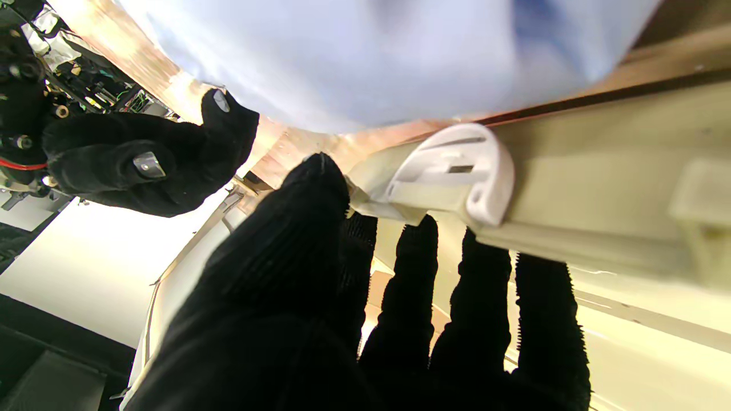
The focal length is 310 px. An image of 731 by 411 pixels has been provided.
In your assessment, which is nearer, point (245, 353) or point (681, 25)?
point (245, 353)

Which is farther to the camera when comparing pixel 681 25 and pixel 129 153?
pixel 129 153

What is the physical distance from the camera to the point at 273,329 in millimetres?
55

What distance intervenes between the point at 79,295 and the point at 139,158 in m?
3.72

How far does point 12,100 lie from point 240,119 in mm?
143

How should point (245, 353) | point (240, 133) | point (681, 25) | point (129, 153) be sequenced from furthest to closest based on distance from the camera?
1. point (240, 133)
2. point (129, 153)
3. point (681, 25)
4. point (245, 353)

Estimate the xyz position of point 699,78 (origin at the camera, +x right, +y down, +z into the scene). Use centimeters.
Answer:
(8.8, -3.5, 8.1)

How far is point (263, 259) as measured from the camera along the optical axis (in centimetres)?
6.2

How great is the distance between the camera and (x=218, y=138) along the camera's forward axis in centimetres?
19.0

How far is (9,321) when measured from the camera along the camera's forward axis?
2612mm

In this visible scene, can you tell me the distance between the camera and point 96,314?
286.4 cm

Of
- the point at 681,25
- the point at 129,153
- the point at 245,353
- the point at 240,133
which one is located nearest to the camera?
the point at 245,353

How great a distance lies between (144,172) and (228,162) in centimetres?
4.8

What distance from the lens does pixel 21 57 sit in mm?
184

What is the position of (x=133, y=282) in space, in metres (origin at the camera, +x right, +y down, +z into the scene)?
(-2.194, 0.665, 2.874)

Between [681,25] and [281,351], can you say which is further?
[681,25]

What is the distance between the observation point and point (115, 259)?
2.78 m

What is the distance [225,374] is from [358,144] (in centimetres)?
21.1

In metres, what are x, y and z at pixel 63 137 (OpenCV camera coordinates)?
(-0.178, -0.042, 0.178)

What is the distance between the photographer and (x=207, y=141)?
7.61 inches

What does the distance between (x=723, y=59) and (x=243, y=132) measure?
0.20 meters

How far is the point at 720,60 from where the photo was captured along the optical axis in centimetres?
7.6
